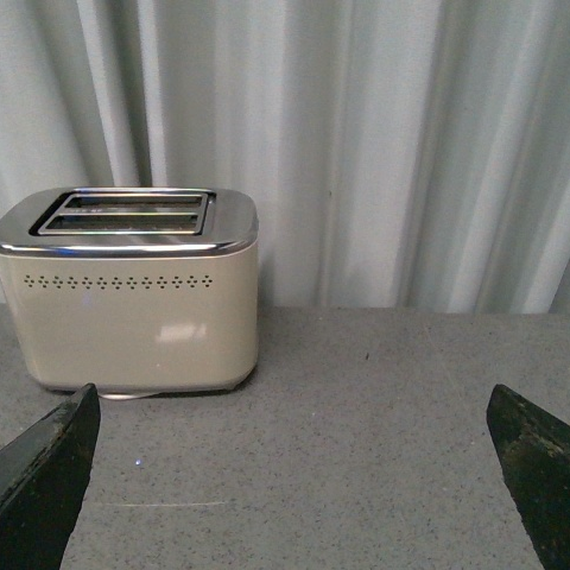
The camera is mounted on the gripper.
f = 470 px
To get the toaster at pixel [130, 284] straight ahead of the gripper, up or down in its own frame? Down
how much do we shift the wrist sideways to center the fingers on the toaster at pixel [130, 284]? Left by 4.4 inches
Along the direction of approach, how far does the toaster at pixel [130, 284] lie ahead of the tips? Approx. 11.5 inches
